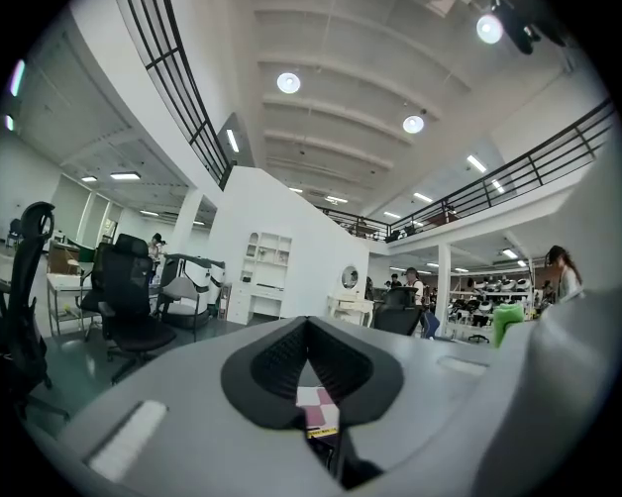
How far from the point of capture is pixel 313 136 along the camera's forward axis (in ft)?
16.08

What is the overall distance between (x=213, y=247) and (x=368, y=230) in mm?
5143

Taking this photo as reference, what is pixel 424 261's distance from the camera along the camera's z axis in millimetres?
5405

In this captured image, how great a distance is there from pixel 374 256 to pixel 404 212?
4.00 m

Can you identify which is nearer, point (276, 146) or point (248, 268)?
point (248, 268)

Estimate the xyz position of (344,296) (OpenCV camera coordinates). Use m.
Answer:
(0.740, 1.073, 3.207)

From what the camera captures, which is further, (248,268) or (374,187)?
(374,187)

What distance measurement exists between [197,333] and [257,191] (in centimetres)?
314.6

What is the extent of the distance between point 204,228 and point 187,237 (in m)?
2.73

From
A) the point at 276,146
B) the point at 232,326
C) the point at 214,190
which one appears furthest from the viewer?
the point at 276,146

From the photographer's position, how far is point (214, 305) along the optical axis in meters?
2.35

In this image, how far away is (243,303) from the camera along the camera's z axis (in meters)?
2.49

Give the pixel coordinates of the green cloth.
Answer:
[507, 323]

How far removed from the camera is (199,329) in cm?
174.5

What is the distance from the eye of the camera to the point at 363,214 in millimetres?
8157

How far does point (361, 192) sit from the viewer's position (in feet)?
24.50

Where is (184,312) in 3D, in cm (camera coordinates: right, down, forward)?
(-156.4, 80.8, 143.6)

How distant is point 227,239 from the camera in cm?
307.6
